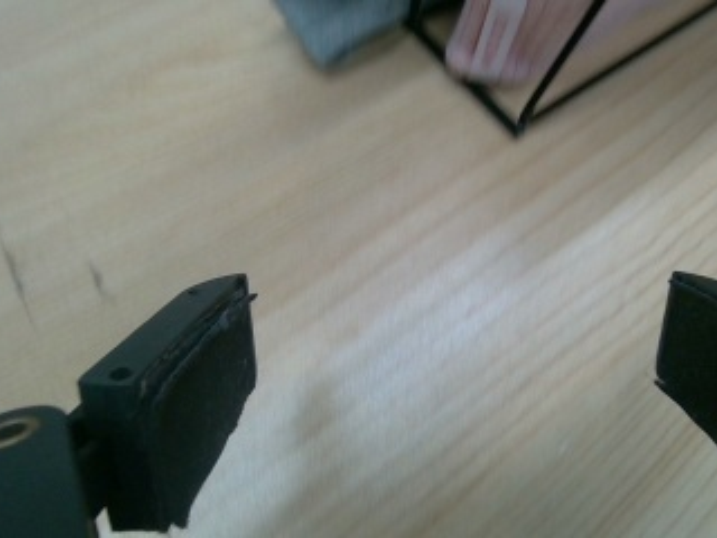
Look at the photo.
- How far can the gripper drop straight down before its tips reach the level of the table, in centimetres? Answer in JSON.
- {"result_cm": 3}
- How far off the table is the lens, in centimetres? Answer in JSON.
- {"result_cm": 14}
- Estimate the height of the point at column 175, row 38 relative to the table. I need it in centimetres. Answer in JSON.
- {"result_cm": 0}
